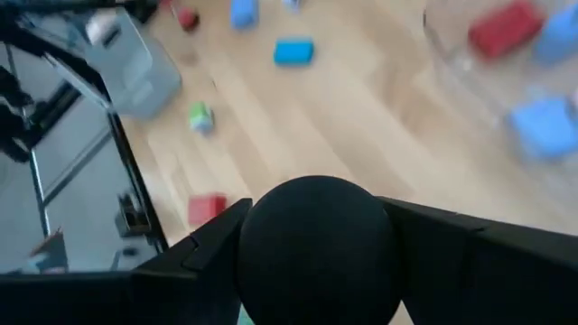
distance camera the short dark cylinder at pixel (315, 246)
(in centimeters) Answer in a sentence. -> The short dark cylinder at pixel (315, 246) lies at roughly 7.6 centimeters from the camera.
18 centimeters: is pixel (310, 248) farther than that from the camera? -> No
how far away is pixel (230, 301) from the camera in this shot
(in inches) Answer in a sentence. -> In camera coordinates, pixel (230, 301) has a depth of 3.0 inches.
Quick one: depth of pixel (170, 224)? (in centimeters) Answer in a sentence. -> From the lens, pixel (170, 224) is about 52.0 centimeters away.
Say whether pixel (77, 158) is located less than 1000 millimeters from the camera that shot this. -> Yes
